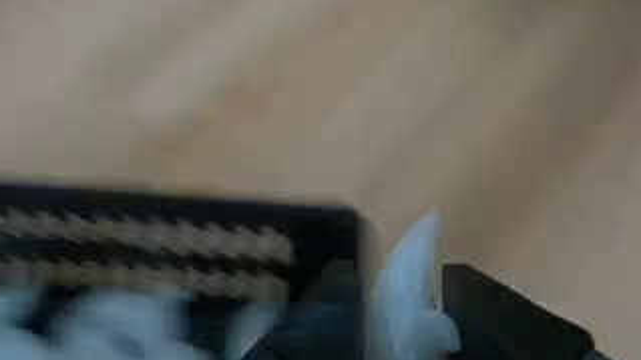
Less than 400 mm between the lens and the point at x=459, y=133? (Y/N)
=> Y
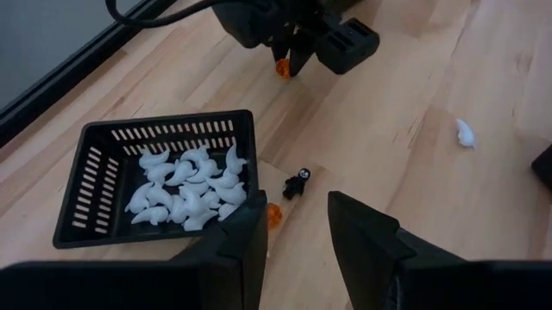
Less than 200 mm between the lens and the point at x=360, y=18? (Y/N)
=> N
